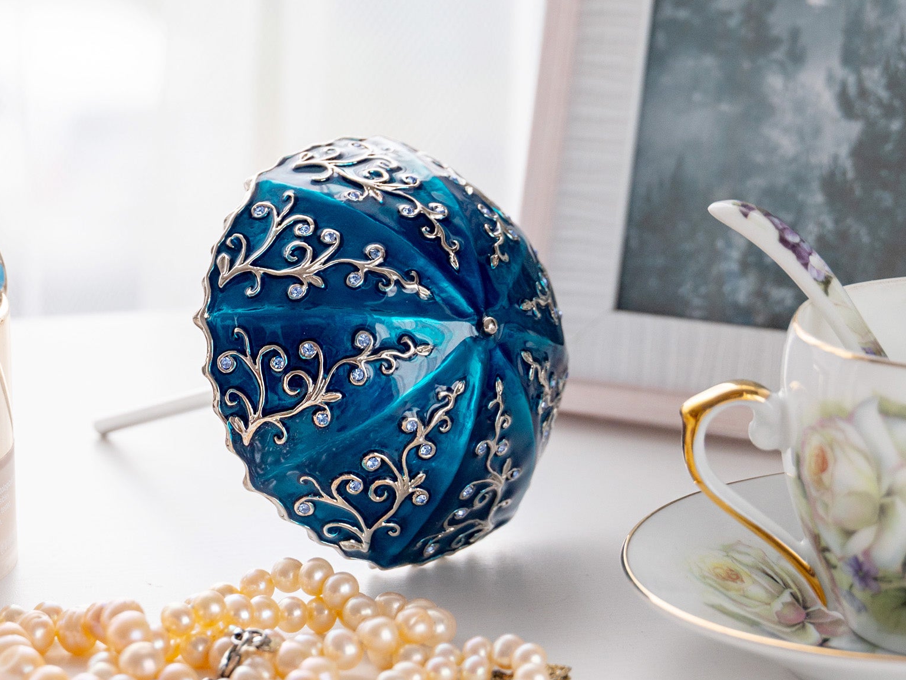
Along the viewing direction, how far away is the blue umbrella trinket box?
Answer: Approximately 47.3 centimeters.
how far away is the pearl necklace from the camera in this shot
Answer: Somewhere near 46.1 centimeters.
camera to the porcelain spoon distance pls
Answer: The depth is 45.7 centimeters.
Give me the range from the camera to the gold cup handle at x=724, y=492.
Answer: Depth: 47.2 centimeters.
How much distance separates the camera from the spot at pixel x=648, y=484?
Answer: 58.1 centimeters.
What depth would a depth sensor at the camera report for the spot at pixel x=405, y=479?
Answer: Maybe 48.0 centimeters.
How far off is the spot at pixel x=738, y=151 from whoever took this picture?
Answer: Approximately 60.0 centimeters.
